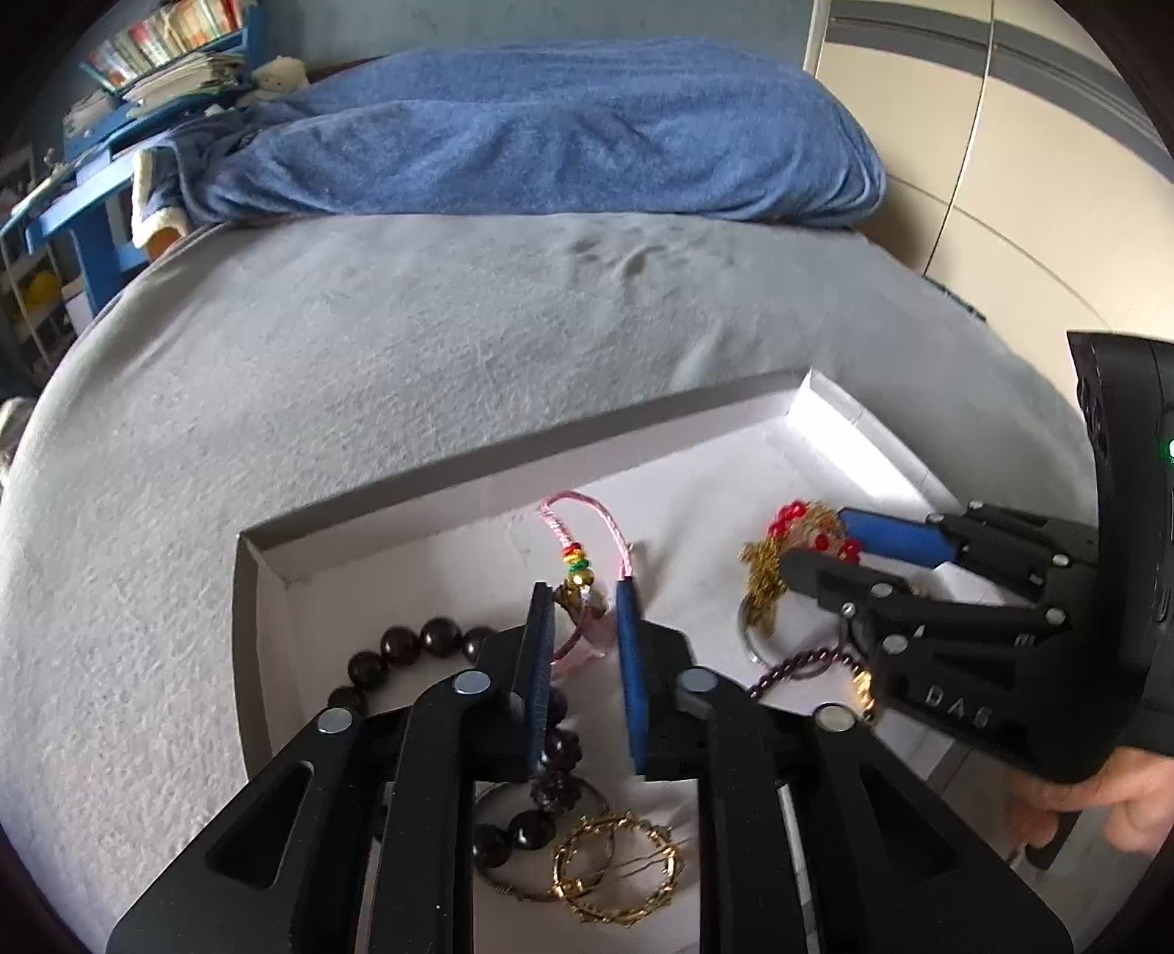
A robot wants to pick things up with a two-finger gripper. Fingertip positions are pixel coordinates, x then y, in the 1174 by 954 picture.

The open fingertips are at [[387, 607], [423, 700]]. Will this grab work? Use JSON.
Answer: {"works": true}

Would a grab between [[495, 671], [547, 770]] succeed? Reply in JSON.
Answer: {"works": false, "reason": "misses"}

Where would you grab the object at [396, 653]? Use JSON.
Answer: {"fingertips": [[386, 622], [420, 688]]}

